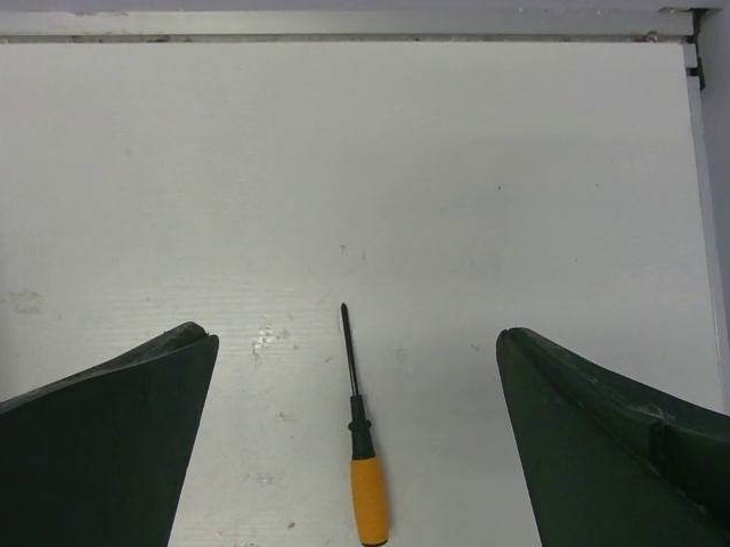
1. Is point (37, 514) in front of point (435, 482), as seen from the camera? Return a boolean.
True
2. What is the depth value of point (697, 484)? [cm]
6.1
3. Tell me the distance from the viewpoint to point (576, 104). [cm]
38.7
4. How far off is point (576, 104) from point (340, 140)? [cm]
18.8
